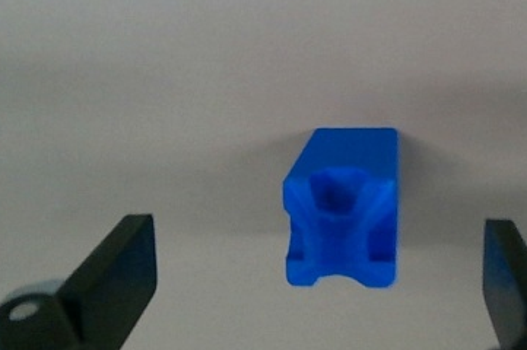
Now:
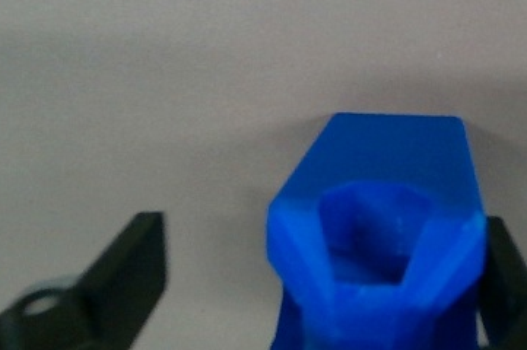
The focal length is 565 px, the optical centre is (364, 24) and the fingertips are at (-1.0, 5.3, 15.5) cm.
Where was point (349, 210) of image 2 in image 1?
[321, 183]
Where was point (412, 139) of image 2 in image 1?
[361, 142]
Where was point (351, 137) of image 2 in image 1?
[326, 142]
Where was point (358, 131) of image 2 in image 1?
[331, 139]
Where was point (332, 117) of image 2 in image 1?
[314, 131]
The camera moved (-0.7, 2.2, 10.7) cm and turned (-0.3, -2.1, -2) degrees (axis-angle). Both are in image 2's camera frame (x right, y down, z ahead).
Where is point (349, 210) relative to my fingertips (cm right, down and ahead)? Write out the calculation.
Match in image 1: (321, 183)
Lens distortion: small
Without the rotation = (321, 183) rotated by (0.3, 2.1, 2) degrees = (336, 178)
Parallax in y = 178 - 210 = -32 px
Pixels from centre = 178 - 24 = 154 px
Depth = (focal length * move down - pixels from centre * move ahead) / parallax = (565 * 2.2 - 154 * 10.7) / (-32) = (1243 - 1647.8) / (-32) = -404.8 / (-32) = 12.7 cm
Right of the camera = (x - centre x) * depth / focal length = (349 - 364) * 12.7 / 565 = -0.3 cm
Down from the camera = (y - centre y) * depth / focal length = (210 - 24) * 12.7 / 565 = 4.2 cm
From the fingertips = (right, down, depth) - fingertips = (-0.3, 4.2, 12.7) - (-1.0, 5.3, 15.5) = (0.7, -1.1, -2.8) cm
Between the fingers? maybe
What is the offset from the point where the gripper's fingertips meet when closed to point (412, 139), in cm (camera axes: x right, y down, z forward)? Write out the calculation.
Match in image 1: (361, 142)
Lens distortion: small
Without the rotation = (361, 142) rotated by (0.3, 2.1, 2) degrees = (378, 139)
Parallax in x = 378 - 412 = -34 px
Pixels from centre = 378 - 364 = 14 px
Depth = (focal length * move right - pixels from centre * move ahead) / parallax = (565 * (-0.7) - 14 * 10.7) / (-34) = (-395.5 - 149.8) / (-34) = -545.3 / (-34) = 16.0 cm
Right of the camera = (x - centre x) * depth / focal length = (412 - 364) * 16.0 / 565 = 1.4 cm
Down from the camera = (y - centre y) * depth / focal length = (139 - 24) * 16.0 / 565 = 3.3 cm
From the fingertips = (right, down, depth) - fingertips = (1.4, 3.3, 16.0) - (-1.0, 5.3, 15.5) = (2.4, -2.0, 0.5) cm
Between the fingers? no
